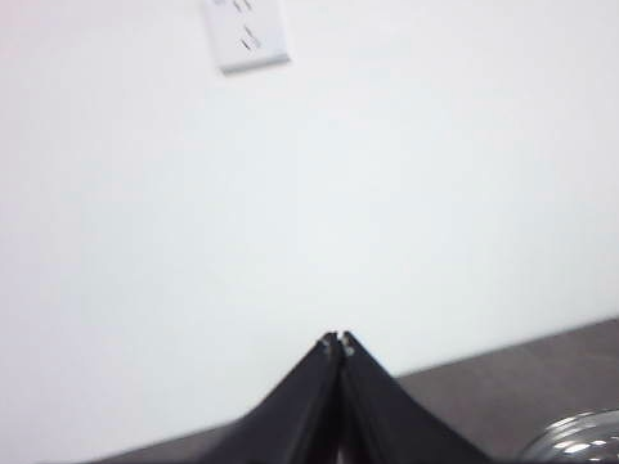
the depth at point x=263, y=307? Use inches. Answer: 32.1in.
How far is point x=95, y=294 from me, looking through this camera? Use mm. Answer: Depth: 772mm.
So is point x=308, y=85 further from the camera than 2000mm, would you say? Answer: no
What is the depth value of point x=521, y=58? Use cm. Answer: 78.0cm from the camera.
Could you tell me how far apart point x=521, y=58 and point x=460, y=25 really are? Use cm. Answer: Roughly 9.9cm.
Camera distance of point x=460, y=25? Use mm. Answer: Roughly 761mm.
